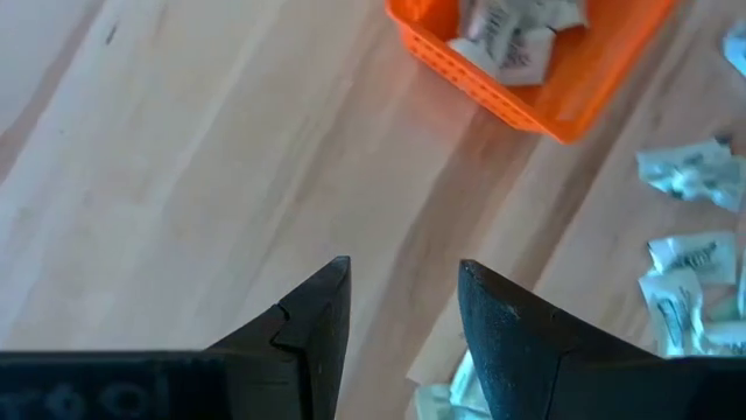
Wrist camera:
<question>Needed: the hand-frame displacement taking the fingertips to the orange bin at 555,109. Measure in mm. Return JSON. Count right and down and forward as positive.</question>
<answer>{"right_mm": 93, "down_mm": -38, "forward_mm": 128}</answer>
<question>Sideways adjustment for the packet at 671,291 (mm)? Return JSON. Positive means right.</question>
<answer>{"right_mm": 176}</answer>
<question>how much further does the gripper need to advance to be level with the packet at 671,291
Measure in mm. Return JSON.</question>
<answer>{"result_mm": 108}</answer>
